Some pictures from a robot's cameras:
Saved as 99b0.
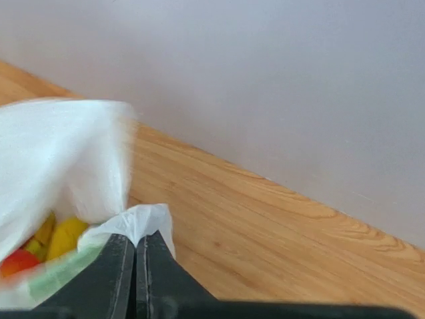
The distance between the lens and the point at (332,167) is 43.6 cm.
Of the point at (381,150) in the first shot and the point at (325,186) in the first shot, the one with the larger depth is the point at (325,186) in the first shot.
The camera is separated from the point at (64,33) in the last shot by 47.4 cm.
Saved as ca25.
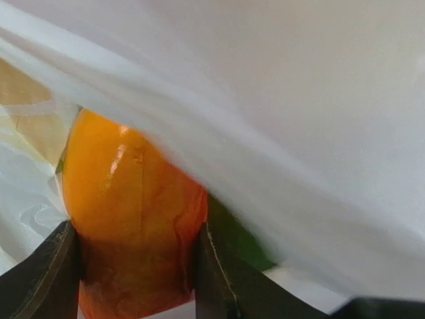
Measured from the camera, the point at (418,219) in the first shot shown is 43.8 cm away.
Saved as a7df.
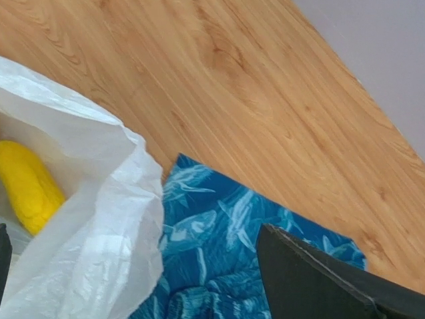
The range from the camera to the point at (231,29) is 60.2 cm.
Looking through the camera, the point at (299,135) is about 59.0 cm away.
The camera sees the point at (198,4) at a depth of 59.4 cm.
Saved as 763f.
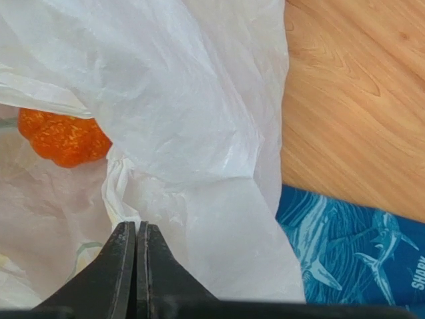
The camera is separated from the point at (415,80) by 38.6 cm.
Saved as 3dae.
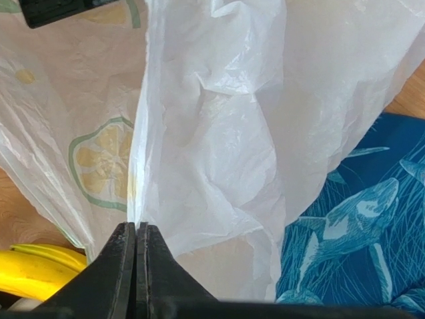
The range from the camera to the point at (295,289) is 32.9 cm.
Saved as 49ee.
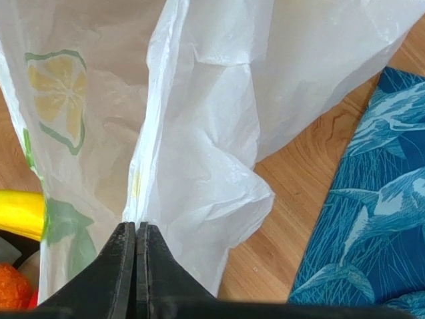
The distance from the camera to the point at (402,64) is 33.3 cm.
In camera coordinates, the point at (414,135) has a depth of 31.9 cm.
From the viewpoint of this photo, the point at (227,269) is 33.4 cm away.
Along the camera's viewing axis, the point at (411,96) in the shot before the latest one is 33.9 cm out.
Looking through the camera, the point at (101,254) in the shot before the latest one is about 10.8 cm away.
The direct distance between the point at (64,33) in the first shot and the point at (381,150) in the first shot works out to 34.5 cm.
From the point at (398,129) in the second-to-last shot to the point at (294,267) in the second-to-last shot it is 12.2 cm.
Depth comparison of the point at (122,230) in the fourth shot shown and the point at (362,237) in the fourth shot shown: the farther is the point at (362,237) in the fourth shot shown.
